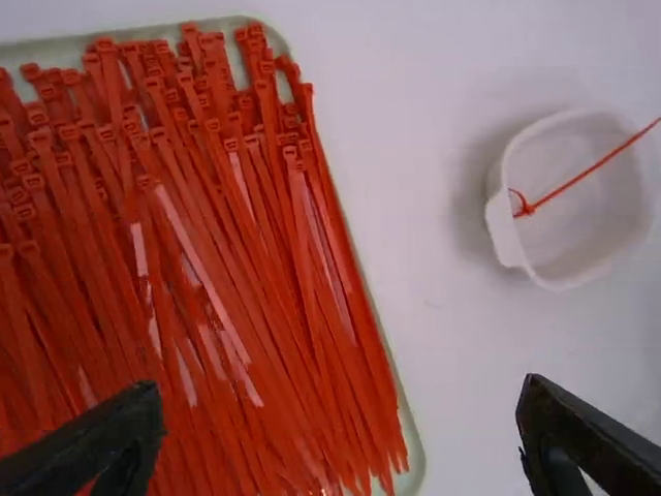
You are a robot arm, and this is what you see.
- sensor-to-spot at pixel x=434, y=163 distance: 34.1 cm.
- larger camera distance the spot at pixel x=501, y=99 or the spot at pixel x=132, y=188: The spot at pixel x=501, y=99.
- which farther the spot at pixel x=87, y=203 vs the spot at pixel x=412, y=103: The spot at pixel x=412, y=103.
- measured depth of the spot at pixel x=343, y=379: 28.9 cm.
